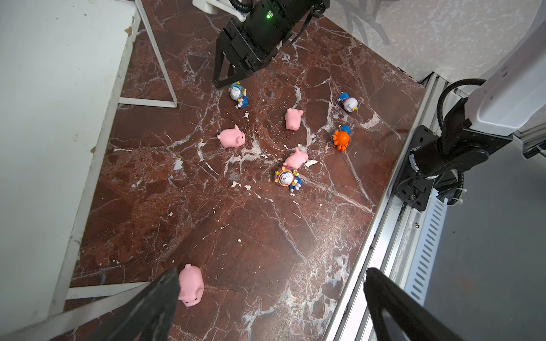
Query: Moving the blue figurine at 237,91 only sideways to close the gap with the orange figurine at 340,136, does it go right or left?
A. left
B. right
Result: B. right
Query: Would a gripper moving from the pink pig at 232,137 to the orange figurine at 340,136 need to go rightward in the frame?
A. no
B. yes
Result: B. yes
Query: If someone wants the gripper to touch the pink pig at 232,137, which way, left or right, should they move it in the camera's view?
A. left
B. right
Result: A. left
